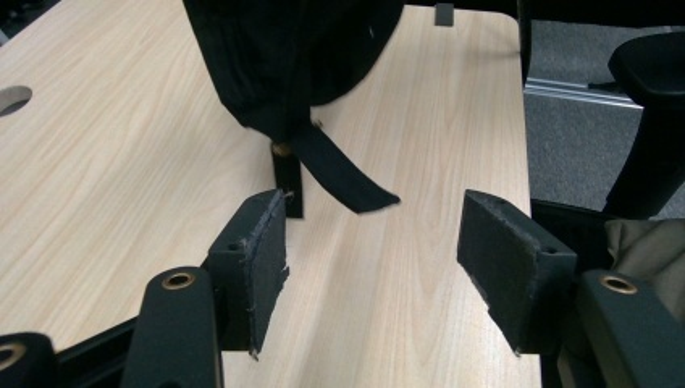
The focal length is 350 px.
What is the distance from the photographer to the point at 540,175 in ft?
3.53

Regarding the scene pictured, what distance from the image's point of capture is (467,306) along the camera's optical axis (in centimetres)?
23.1

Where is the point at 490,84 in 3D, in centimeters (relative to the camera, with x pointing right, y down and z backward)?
(14.8, -10.9, -34.9)

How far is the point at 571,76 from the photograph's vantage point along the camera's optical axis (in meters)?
1.31

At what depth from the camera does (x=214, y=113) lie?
0.34 meters

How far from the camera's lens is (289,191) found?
0.23 meters

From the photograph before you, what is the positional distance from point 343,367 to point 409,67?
0.964ft

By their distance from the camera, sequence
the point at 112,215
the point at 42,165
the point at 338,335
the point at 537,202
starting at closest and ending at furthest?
the point at 338,335, the point at 112,215, the point at 42,165, the point at 537,202

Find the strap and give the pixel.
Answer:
[344, 173]

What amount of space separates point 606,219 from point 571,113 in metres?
0.94

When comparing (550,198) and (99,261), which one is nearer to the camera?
(99,261)

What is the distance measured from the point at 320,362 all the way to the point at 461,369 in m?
0.09

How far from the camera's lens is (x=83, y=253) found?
0.26 meters

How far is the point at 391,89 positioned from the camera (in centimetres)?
35.1

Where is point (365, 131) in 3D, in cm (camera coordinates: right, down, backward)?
(2.1, -5.7, -32.0)

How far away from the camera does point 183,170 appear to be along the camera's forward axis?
0.30m

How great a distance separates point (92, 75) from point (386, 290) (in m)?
0.39
